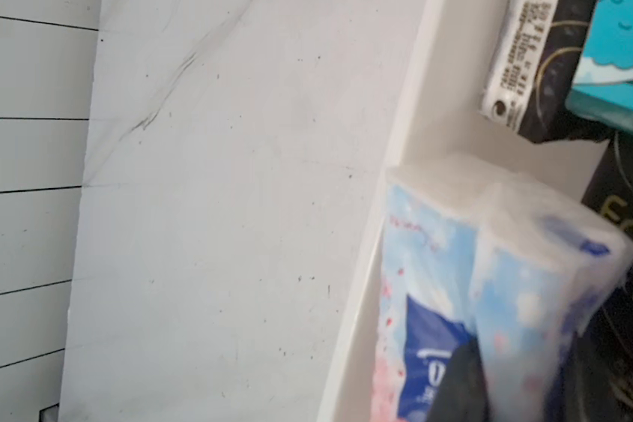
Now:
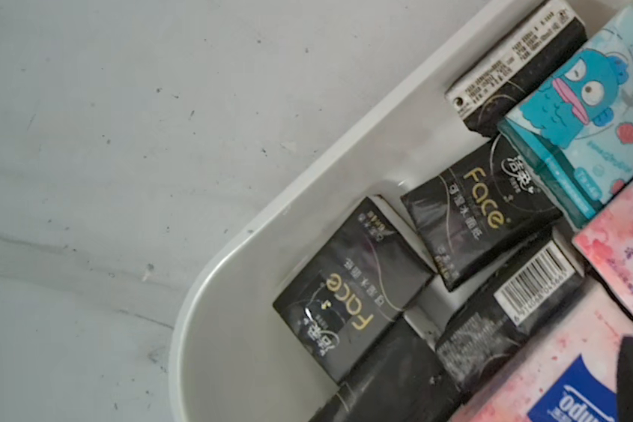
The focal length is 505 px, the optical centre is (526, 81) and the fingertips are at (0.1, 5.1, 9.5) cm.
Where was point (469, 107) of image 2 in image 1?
[517, 107]
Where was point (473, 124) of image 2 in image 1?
[536, 130]
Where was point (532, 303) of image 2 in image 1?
out of view
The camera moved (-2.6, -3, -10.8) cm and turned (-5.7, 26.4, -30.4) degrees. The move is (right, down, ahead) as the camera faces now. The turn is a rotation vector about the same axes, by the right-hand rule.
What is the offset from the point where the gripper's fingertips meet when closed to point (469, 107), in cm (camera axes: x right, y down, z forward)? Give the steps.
In image 1: (517, 107)
Lens distortion: small
Corrected for the turn = (517, 107) rotated by (5.7, -26.4, 30.4) degrees = (276, -18)
Disparity in x = 276 - 469 = -193 px
Pixels from centre = 276 - 526 = -250 px
Depth = (focal length * move right - pixels from centre * move ahead) / disparity = (505 * (-2.6) - (-250) * (-10.8)) / (-193) = (-1313 - 2700) / (-193) = -4013 / (-193) = 20.8 cm
Right of the camera = (x - centre x) * depth / focal length = (469 - 526) * 20.8 / 505 = -2.3 cm
Down from the camera = (y - centre y) * depth / focal length = (107 - 81) * 20.8 / 505 = 1.1 cm
Offset = (right, down, depth) - fingertips = (-2.3, 1.1, 20.8) - (0.1, 5.1, 9.5) = (-2.4, -4.0, 11.3) cm
Between the fingers? no
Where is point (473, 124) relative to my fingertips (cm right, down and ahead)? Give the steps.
In image 1: (536, 130)
Lens distortion: small
Corrected for the turn = (536, 130) rotated by (5.7, -26.4, 30.4) degrees = (284, 16)
Disparity in x = 284 - 473 = -189 px
Pixels from centre = 284 - 526 = -242 px
Depth = (focal length * move right - pixels from centre * move ahead) / disparity = (505 * (-2.6) - (-242) * (-10.8)) / (-189) = (-1313 - 2613.6) / (-189) = -3926.6 / (-189) = 20.8 cm
Right of the camera: about -2.2 cm
Down from the camera: about 1.6 cm
Offset = (right, down, depth) - fingertips = (-2.2, 1.6, 20.8) - (0.1, 5.1, 9.5) = (-2.3, -3.5, 11.3) cm
Between the fingers? no
